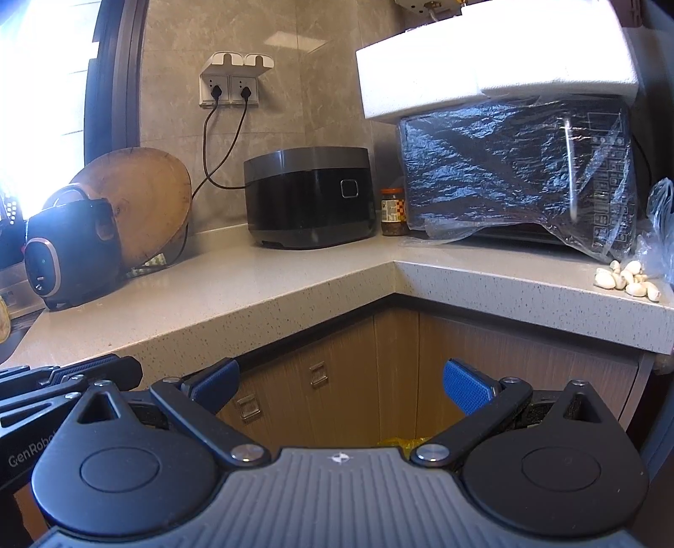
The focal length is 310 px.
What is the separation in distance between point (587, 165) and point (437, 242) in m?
0.315

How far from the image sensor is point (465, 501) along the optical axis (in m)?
0.042

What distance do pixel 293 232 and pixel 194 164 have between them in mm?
426

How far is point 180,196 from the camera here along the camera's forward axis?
26.96 inches

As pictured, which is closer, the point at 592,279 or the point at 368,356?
the point at 592,279

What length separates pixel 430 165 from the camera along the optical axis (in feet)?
1.811

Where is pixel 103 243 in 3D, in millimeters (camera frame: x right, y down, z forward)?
(-444, -81, 465)

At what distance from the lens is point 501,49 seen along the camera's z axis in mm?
352

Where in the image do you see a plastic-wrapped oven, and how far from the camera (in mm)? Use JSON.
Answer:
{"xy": [518, 168], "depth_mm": 427}

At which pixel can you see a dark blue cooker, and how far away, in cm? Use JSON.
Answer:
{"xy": [70, 252], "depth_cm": 39.9}

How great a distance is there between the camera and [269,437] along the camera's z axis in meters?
0.408

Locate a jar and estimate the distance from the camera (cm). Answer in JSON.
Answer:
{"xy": [394, 211], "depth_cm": 73.2}

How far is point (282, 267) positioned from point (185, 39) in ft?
2.799

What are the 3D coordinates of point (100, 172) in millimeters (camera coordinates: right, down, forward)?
(-627, -299, 606)

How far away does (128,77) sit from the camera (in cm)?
63.5

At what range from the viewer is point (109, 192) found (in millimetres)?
613

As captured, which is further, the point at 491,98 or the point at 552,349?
the point at 491,98

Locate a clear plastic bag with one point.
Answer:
[659, 235]

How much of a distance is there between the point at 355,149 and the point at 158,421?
2.294ft

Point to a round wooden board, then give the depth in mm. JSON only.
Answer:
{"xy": [147, 202], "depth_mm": 650}

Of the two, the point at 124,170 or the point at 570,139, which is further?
the point at 124,170

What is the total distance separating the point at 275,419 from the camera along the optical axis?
0.411m

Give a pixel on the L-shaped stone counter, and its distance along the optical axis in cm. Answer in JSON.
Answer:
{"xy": [261, 290], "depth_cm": 39.7}
